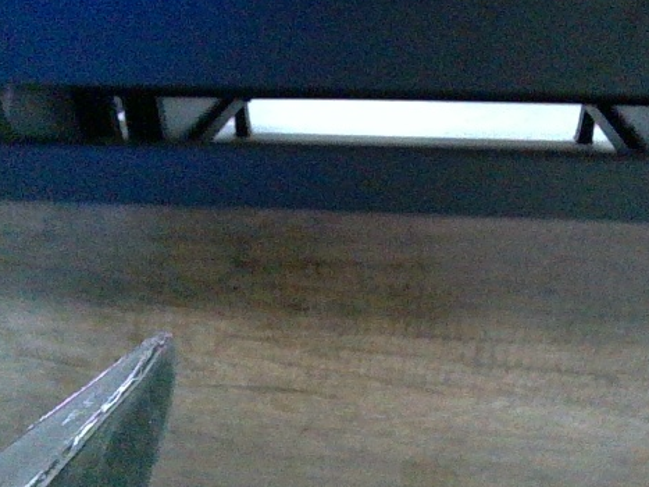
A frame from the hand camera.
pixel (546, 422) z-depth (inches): 9.8
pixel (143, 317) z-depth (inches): 10.3
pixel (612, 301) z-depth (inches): 8.7
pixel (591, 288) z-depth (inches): 8.7
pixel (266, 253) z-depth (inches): 9.5
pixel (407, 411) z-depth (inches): 10.3
